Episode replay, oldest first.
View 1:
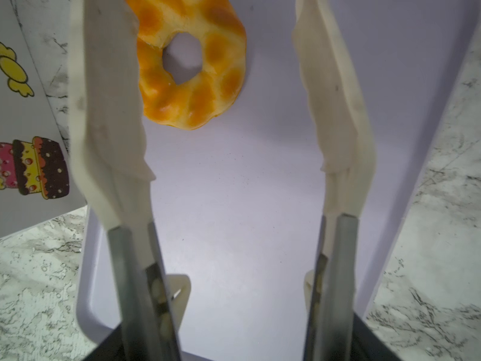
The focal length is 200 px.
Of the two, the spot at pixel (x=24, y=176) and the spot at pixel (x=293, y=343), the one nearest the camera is the spot at pixel (x=24, y=176).
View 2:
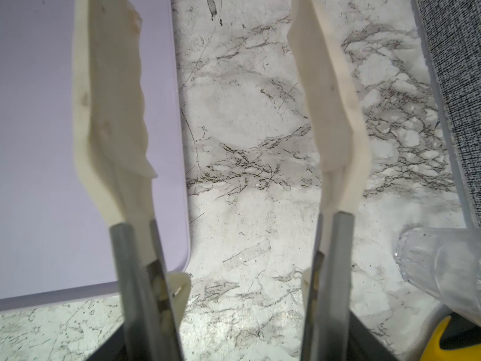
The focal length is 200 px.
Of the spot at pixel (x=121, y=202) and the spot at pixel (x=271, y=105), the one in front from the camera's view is the spot at pixel (x=121, y=202).
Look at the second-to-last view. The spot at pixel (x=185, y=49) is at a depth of 6.6 inches.
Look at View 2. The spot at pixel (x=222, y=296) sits 9.1 inches from the camera.
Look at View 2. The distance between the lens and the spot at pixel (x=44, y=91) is 9.4 inches.
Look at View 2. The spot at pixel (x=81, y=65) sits 2.3 inches from the camera.
